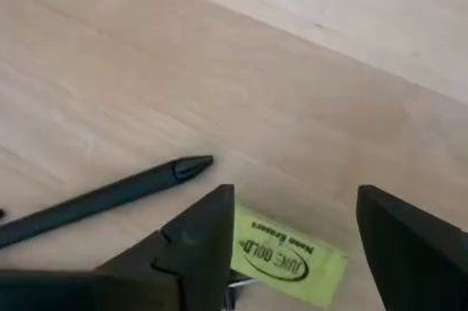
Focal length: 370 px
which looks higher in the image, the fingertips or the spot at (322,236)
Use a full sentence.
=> The fingertips are higher in the image.
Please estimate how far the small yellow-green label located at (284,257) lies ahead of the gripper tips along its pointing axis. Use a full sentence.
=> In the pointing direction, the distance still to close between the jaws and the small yellow-green label located at (284,257) is 0.6 cm.
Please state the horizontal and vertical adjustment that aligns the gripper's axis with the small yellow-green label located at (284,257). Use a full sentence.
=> Aligning the claw with the small yellow-green label located at (284,257) in the gripper's own frame takes 0.2 cm to the left and 2.7 cm down.
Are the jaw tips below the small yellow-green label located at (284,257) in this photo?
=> No.
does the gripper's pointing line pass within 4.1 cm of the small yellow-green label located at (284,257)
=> yes
